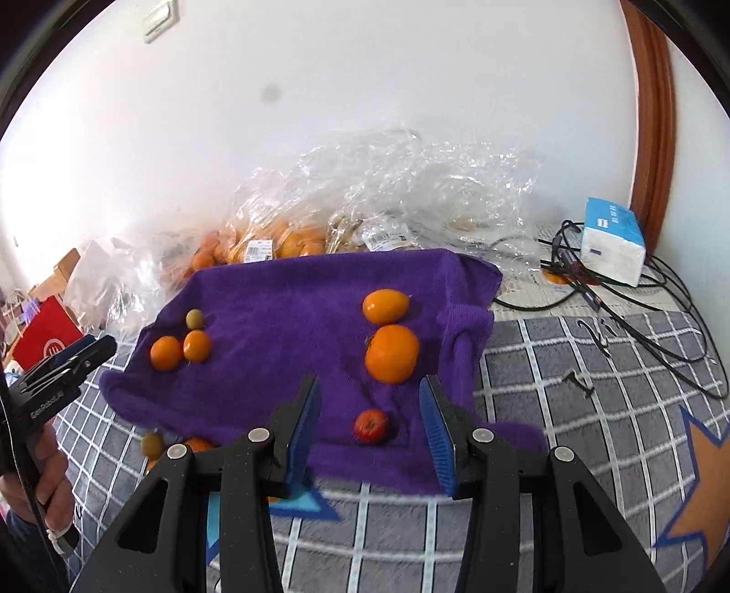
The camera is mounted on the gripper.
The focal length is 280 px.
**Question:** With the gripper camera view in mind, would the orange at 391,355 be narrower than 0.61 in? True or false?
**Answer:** false

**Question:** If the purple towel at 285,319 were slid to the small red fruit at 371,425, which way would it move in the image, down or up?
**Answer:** down

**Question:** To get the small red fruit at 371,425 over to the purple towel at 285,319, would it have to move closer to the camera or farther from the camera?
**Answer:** farther

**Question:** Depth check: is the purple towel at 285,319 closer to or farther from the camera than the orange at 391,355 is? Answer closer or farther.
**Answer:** farther

